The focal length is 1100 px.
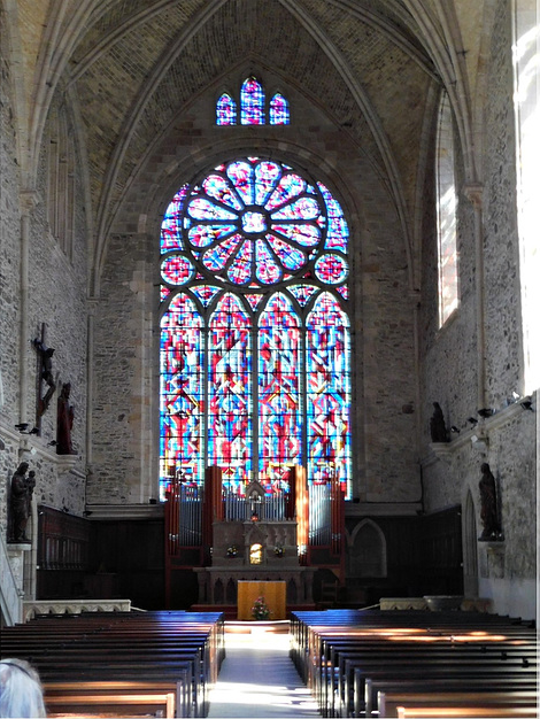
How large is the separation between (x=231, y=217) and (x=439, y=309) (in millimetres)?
6858

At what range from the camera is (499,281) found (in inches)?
735

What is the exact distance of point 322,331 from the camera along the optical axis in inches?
1101

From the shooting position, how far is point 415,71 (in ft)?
83.6

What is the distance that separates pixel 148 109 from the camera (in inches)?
1077

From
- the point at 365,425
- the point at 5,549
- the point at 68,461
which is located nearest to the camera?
the point at 5,549

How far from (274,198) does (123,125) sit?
174 inches

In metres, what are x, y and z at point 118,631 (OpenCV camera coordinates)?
(-1.81, 3.25, 13.16)

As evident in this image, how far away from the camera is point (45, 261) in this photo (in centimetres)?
2185

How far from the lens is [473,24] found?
1987 cm

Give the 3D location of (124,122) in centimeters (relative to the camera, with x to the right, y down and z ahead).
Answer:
(-354, -578, 2677)

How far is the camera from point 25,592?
19841 millimetres

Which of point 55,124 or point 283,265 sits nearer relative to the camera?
point 55,124

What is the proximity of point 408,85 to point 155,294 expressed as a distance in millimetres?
8079

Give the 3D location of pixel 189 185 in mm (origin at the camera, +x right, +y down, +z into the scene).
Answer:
(-2108, -4529, 28586)

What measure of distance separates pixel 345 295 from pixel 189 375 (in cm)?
447

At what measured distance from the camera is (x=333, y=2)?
24322 mm

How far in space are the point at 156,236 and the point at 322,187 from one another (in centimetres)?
450

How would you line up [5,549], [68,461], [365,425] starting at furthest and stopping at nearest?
1. [365,425]
2. [68,461]
3. [5,549]

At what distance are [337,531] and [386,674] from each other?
17692 mm

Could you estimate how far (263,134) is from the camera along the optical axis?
2846 cm

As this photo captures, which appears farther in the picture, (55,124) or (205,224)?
(205,224)

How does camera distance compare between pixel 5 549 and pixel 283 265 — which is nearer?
pixel 5 549
